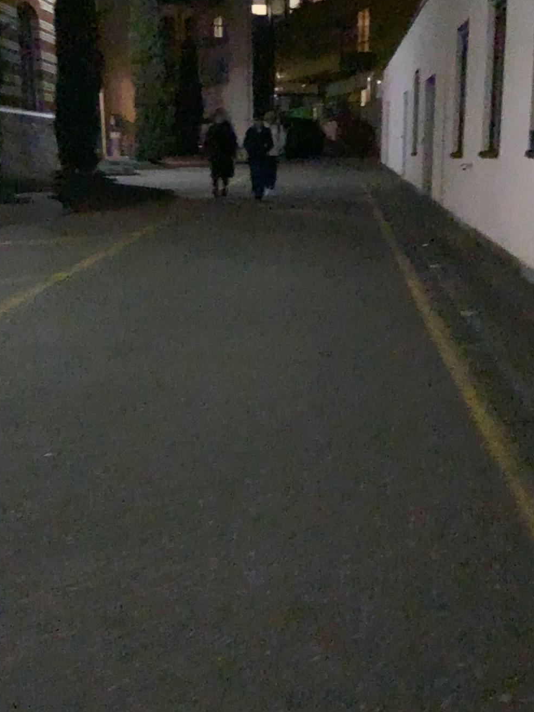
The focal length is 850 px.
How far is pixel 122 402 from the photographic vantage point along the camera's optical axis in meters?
4.29

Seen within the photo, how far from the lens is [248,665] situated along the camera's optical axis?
7.47 feet

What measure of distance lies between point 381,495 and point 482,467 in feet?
1.84

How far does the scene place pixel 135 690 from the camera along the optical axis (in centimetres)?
216

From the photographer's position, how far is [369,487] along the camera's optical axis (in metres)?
3.44

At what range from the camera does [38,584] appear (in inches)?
103

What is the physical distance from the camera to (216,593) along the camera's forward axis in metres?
2.62

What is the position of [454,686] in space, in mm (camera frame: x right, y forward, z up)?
(481, 2226, -847)

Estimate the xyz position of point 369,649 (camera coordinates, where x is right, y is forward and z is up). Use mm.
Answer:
(280, 2367, -804)

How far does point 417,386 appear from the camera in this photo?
15.4ft

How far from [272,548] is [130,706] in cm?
90

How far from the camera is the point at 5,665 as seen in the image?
2.23 m

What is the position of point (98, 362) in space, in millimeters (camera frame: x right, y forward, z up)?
(-974, 4932, -38)

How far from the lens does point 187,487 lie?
132 inches
